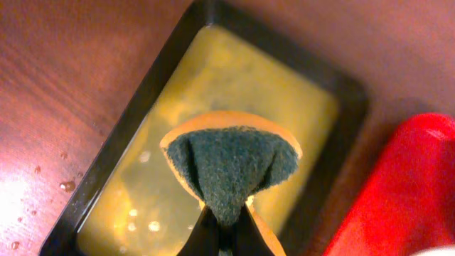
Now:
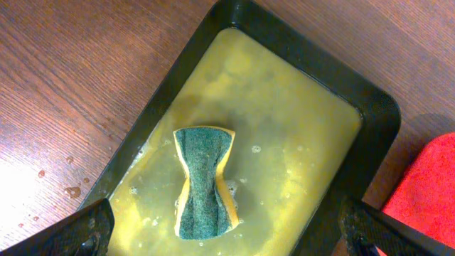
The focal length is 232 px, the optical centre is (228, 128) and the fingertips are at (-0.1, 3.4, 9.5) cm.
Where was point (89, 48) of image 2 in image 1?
[80, 52]
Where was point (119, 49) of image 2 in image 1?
[107, 51]
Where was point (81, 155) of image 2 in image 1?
[74, 151]
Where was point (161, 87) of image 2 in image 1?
[145, 82]
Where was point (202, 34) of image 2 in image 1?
[181, 33]
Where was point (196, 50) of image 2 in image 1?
[177, 47]
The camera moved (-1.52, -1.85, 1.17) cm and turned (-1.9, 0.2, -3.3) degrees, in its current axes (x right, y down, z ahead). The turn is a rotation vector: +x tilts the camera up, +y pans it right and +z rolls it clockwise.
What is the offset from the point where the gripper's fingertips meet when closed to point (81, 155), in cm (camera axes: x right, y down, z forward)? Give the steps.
In image 1: (74, 151)
Lens distortion: small
Without the rotation = (74, 151) rotated by (1.9, -0.2, 3.3) degrees = (72, 134)
Parallax in y = 134 - 155 = -21 px
Pixels from centre = 134 - 128 = 6 px
Depth = (focal length × move down - pixels from centre × move ahead) / parallax = (232 × (-1.85) - 6 × 1.17) / (-21) = (-429.2 - 7.02) / (-21) = -436.22 / (-21) = 20.8 cm
Right of the camera = (x - centre x) × depth / focal length = (81 - 228) × 20.8 / 232 = -13.2 cm
Down from the camera = (y - centre y) × depth / focal length = (155 - 128) × 20.8 / 232 = 2.4 cm
From the fingertips = (right, down, depth) - fingertips = (-13.2, 2.4, 20.8) - (-0.1, 3.4, 9.5) = (-13.1, -1.0, 11.3) cm
Would the fingertips close on that exact spot? no
